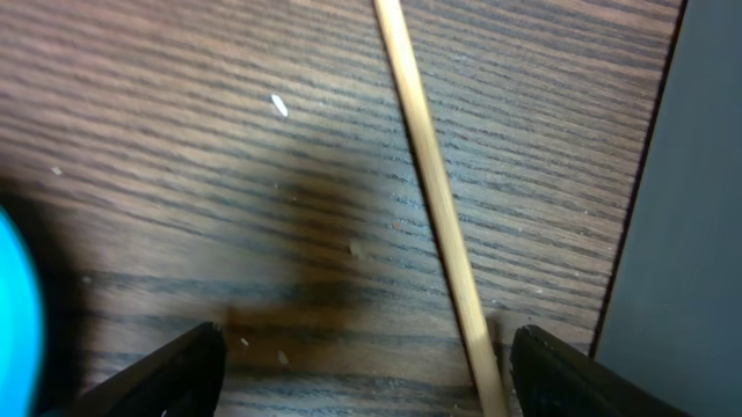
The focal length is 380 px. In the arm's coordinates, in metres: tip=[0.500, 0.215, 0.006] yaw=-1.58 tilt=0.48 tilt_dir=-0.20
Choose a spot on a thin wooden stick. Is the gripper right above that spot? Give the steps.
Thin wooden stick: pixel (429, 174)
Going straight down, the gripper lands at: (363, 333)
Gap right in the picture ≈ 0.019 m
Gap up in the picture ≈ 0.044 m
Picture right, in the arm's axes = (cos(yaw), sin(yaw)) = (cos(-1.58), sin(-1.58)) = (-0.009, -1.000)
Picture up, in the arm's axes = (-sin(yaw), cos(yaw)) = (1.000, -0.009)
Move = gap right × picture right + gap up × picture up = 0.019 × (-0.009, -1.000) + 0.044 × (1.000, -0.009) = (0.044, -0.019) m
Goal = tip + move = (0.500, 0.215) + (0.044, -0.019) = (0.544, 0.196) m
Length of the move = √(0.044² + (-0.019)²) = 0.048 m
Lined up (within 0.02 m)? 0.048 ≥ 0.02, so no
